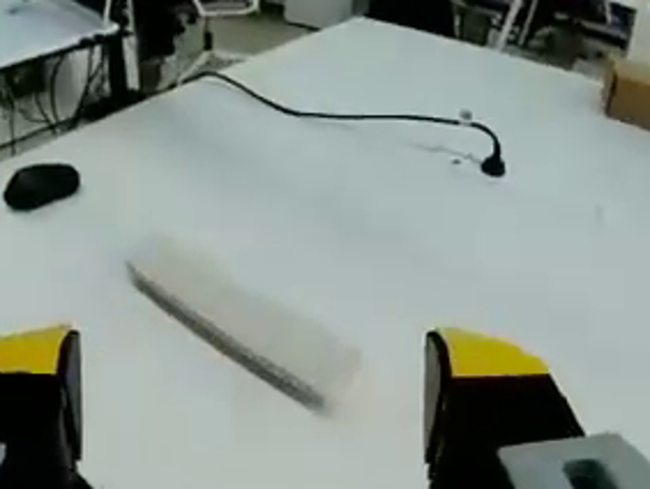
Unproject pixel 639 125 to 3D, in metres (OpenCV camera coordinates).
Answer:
(0.652, -0.188, 0.828)

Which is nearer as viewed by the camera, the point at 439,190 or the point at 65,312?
the point at 65,312

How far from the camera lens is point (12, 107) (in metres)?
2.017

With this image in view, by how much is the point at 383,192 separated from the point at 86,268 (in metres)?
0.358

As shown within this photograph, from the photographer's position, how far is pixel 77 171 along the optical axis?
54.3 cm

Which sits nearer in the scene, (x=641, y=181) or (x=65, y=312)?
(x=65, y=312)

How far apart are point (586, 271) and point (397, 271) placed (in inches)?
9.00

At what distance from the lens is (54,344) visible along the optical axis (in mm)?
96

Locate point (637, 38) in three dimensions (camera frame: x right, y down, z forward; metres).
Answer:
(1.952, -1.057, 2.322)

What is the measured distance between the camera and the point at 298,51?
0.988 metres

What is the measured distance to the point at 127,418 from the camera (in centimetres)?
34.0

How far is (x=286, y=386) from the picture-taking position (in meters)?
0.387

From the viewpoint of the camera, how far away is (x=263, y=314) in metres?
0.440

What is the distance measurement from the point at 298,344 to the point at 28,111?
2352mm

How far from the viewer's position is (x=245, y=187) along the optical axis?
23.17 inches

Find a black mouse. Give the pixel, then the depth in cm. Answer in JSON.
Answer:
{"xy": [40, 185], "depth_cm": 50.4}

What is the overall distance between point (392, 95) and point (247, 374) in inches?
24.07

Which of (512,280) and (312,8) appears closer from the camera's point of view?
(512,280)
